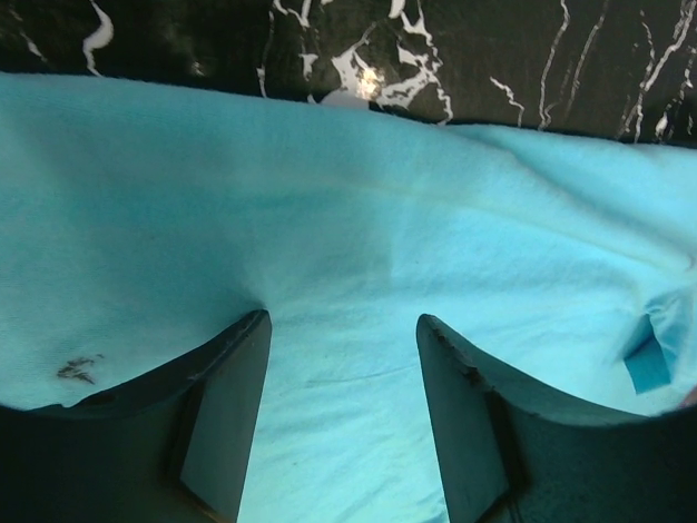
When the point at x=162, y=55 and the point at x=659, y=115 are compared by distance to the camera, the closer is the point at x=162, y=55.
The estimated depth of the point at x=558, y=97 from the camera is 16.2 cm.
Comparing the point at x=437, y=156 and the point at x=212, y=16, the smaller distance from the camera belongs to the point at x=212, y=16.
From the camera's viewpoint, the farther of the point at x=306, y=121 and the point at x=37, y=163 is the point at x=306, y=121.
